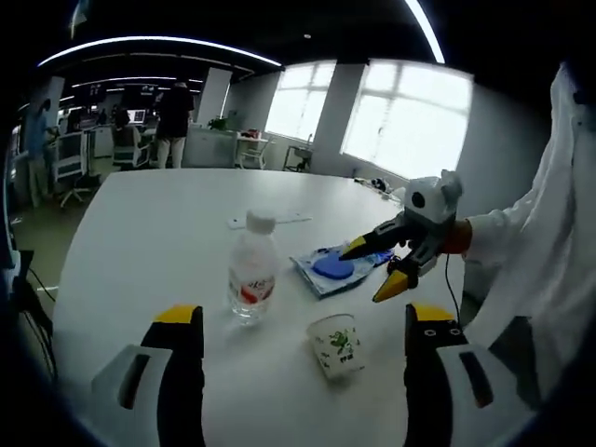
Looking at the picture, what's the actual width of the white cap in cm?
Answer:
Maybe 3.0 cm.
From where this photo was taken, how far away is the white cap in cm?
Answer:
It's 19.4 cm away.
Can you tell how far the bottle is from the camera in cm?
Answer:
Looks like 20.5 cm.
